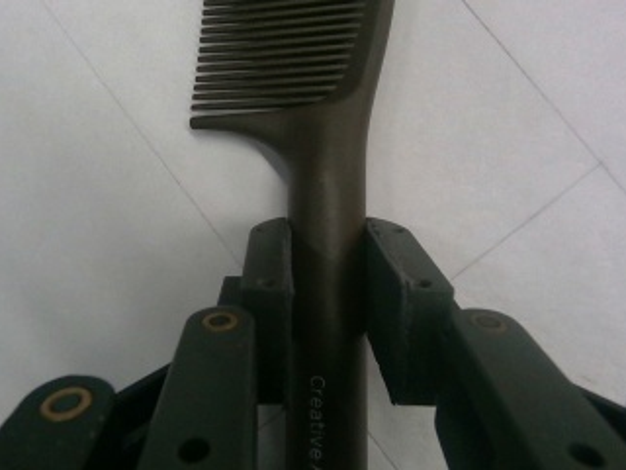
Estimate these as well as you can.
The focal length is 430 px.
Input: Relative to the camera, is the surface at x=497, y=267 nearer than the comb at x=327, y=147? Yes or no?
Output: No
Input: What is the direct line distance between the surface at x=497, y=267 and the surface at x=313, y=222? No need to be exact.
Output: 2 inches
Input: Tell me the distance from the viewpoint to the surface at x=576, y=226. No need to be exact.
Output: 5 inches
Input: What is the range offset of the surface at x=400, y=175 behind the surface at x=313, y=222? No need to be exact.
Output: 1 inch
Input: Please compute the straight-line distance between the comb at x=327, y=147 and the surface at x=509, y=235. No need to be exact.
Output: 2 inches
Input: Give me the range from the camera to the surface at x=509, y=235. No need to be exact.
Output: 5 inches
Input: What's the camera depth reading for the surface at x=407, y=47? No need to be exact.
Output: 5 inches
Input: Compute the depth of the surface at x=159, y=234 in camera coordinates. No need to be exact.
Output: 4 inches
